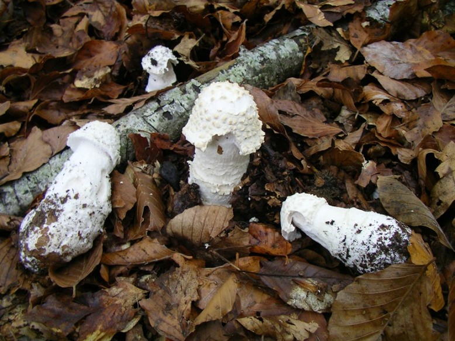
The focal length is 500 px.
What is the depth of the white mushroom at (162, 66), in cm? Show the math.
Opposite edges: (159, 45), (159, 90)
Physical size ≈ 5.5 cm
Apparent size = 90 - 45 = 45 px
Depth = focal length * physical size / apparent size = 500 * 5.5 / 45 = 61.1 cm
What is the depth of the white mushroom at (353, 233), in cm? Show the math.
Opposite edges: (279, 219), (409, 255)
Physical size ≈ 11.4 cm
Apparent size = sqrt((409 - 279)^2 + (255 - 219)^2) = 135 px
Depth = focal length * physical size / apparent size = 500 * 11.4 / 135 = 42.2 cm
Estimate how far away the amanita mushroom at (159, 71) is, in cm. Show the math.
Opposite edges: (159, 45), (159, 90)
Physical size ≈ 5.5 cm
Apparent size = 90 - 45 = 45 px
Depth = focal length * physical size / apparent size = 500 * 5.5 / 45 = 61.1 cm
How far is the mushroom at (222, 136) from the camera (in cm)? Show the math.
Opposite edges: (253, 97), (200, 196)
Physical size ≈ 9.9 cm
Apparent size = sqrt((253 - 200)^2 + (196 - 97)^2) = 112 px
Depth = focal length * physical size / apparent size = 500 * 9.9 / 112 = 44.2 cm
